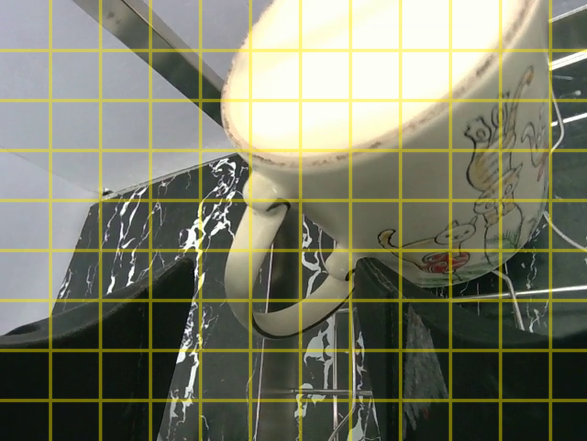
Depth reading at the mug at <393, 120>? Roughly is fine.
3 in

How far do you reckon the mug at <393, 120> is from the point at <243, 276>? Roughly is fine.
3 in

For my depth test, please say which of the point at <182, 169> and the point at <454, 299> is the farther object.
the point at <182, 169>

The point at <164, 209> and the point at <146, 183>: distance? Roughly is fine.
3 in

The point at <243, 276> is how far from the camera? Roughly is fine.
5 in

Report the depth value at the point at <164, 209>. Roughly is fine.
17 in

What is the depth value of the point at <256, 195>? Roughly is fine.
5 in

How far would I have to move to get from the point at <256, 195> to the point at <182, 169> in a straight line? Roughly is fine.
14 in

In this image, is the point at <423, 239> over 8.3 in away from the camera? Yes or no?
no

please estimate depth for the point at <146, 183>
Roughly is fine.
18 in

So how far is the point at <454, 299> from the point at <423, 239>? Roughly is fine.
4 in

